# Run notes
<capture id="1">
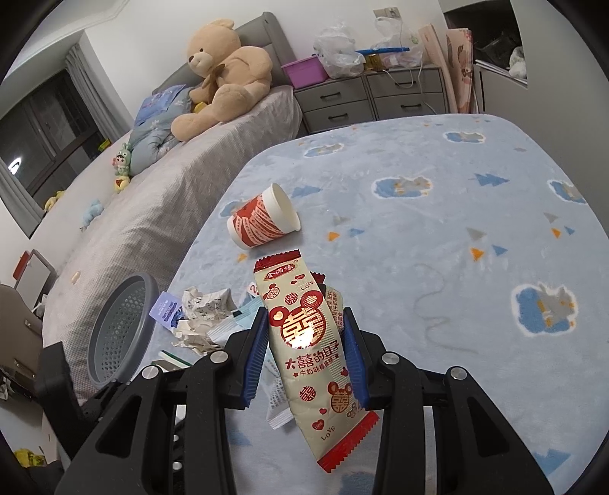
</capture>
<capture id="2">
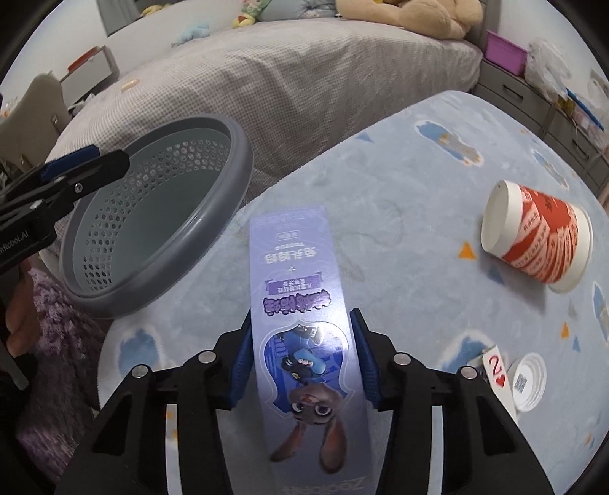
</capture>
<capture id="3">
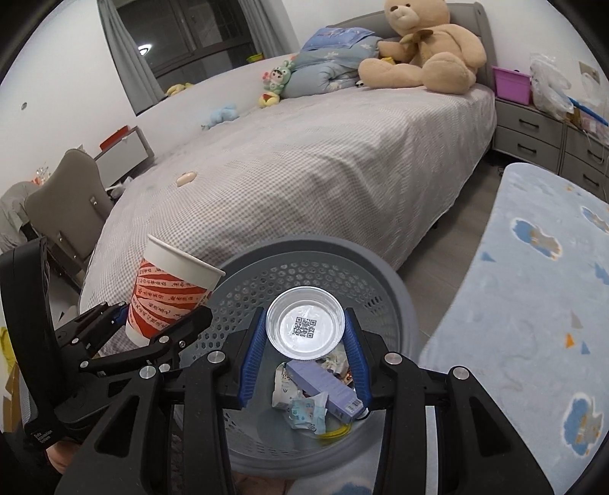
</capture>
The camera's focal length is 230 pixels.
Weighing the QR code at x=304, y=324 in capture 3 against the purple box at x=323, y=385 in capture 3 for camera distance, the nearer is the QR code.
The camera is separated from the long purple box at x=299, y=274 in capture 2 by 10.8 cm.
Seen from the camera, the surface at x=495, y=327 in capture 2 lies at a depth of 11.1 cm.
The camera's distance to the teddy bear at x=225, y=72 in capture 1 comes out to 108.7 cm.
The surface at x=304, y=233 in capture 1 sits 30.9 cm from the camera.
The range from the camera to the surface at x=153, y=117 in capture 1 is 123.1 cm.
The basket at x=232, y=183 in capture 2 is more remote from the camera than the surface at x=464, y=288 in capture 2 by 3.8 cm.
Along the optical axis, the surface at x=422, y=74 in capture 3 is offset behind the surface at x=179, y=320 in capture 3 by 51.7 cm.
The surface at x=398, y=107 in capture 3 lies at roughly 48.7 cm from the camera.
